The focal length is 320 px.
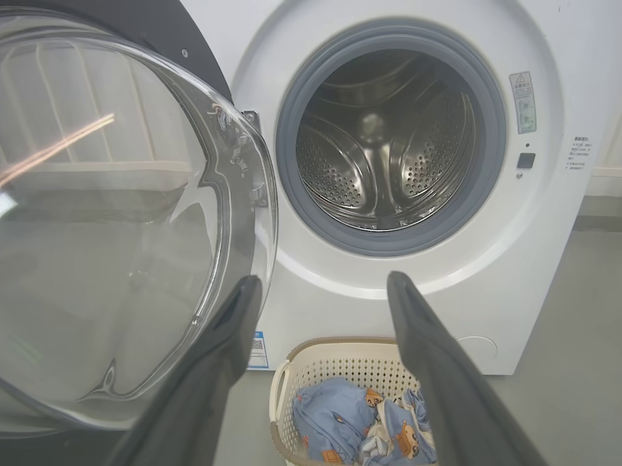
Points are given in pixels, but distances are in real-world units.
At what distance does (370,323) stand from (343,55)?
43.8 centimetres

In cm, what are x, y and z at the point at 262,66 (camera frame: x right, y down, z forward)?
(-6.2, -21.3, 40.9)

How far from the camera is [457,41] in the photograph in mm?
379

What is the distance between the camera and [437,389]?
7.2cm

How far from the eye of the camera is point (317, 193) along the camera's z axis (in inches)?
19.82

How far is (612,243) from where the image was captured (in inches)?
44.34

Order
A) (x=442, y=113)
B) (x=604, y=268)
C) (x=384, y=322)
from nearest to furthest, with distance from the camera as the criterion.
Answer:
1. (x=442, y=113)
2. (x=384, y=322)
3. (x=604, y=268)

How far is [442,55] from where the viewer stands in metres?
0.386

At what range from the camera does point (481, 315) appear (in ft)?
1.821

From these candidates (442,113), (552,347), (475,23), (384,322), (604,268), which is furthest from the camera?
(604,268)

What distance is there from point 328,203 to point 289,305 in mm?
196

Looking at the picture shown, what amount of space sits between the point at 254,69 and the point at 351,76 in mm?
128

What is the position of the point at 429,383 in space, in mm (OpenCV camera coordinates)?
(28, 36, 76)

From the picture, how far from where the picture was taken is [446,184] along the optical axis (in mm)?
492

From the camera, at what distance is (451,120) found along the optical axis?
440 mm

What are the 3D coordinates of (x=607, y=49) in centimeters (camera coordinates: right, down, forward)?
(36.1, -22.4, 35.1)

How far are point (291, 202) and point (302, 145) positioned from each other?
87 mm

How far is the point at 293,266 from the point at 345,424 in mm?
265

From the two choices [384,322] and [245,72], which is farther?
[384,322]

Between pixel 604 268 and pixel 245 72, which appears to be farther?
pixel 604 268

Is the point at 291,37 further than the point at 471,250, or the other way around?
the point at 471,250

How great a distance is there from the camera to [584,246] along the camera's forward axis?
1109 mm

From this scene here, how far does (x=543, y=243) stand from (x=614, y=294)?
0.658m
